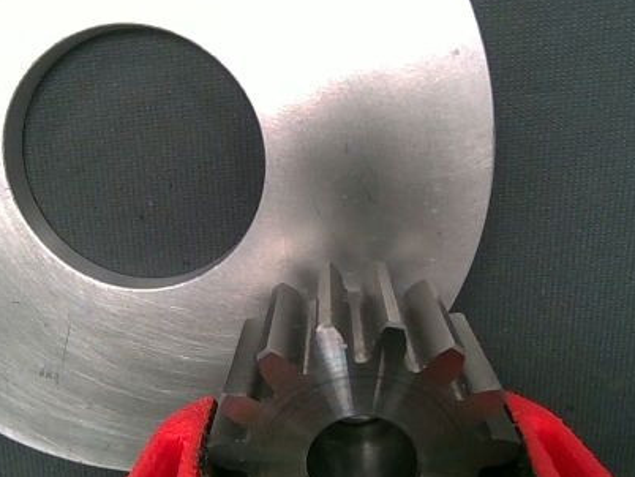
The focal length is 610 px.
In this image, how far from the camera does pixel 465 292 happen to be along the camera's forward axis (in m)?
0.127

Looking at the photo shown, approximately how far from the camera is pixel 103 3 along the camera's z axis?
0.105 meters

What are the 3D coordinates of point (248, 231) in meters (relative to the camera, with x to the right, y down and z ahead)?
(-0.013, -0.001, 0.116)

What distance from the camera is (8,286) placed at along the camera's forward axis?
11.6 centimetres

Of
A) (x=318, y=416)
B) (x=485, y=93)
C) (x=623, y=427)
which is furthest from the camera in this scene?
(x=623, y=427)

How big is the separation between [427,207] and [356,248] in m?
0.015

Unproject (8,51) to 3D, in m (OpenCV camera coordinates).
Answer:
(-0.054, -0.033, 0.106)

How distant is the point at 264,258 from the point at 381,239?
23mm

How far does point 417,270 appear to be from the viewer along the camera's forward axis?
0.387ft

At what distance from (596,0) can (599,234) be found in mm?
44

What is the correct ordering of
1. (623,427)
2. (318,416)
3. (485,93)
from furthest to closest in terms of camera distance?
1. (623,427)
2. (485,93)
3. (318,416)

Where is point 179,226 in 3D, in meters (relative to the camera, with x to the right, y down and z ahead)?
(-0.027, -0.002, 0.120)

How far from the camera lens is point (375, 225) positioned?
11.5 cm

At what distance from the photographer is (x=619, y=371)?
13.3 centimetres

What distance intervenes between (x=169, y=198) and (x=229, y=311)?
0.025 m

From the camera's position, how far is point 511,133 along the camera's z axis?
0.118 m

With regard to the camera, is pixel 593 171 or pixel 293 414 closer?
pixel 293 414

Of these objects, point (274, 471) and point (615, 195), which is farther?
point (615, 195)

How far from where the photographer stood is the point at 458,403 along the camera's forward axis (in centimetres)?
7.8

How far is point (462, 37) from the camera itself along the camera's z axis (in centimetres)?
10.8

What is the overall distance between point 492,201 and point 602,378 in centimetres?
4.8

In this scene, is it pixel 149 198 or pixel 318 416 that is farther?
pixel 149 198

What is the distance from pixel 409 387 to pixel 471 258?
0.153ft
